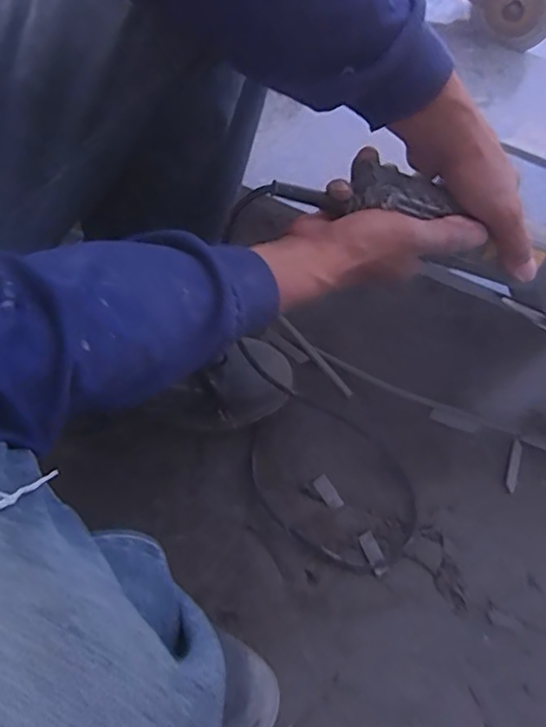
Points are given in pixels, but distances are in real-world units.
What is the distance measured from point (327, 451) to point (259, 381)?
11.9cm

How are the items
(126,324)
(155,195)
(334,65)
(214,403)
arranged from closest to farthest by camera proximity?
1. (126,324)
2. (334,65)
3. (155,195)
4. (214,403)

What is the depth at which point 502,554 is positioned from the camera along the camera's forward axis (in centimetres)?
65.7

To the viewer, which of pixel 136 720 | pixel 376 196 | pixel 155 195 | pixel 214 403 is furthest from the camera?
pixel 214 403

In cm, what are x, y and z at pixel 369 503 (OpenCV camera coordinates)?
(11.0, 15.9, 66.3)

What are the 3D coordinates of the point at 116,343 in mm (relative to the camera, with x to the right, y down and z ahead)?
(-82, -11, 306)

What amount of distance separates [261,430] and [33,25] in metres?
0.455

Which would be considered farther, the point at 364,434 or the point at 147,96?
the point at 364,434

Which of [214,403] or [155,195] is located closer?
[155,195]

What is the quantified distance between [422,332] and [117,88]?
510 millimetres

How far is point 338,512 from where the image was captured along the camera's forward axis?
2.154 ft

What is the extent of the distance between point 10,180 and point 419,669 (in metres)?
0.585

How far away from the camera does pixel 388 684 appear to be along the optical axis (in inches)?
23.07

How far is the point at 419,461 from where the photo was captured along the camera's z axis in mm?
685

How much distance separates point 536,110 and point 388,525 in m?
0.546

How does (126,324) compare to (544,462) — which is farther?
(544,462)

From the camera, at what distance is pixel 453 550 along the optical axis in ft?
2.137

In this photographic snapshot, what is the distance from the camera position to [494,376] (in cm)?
71.6

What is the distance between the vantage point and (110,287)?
0.320m

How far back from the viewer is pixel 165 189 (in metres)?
0.489

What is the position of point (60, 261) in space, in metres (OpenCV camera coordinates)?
(-0.114, -0.055, 0.313)

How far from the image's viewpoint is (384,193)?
0.438 metres
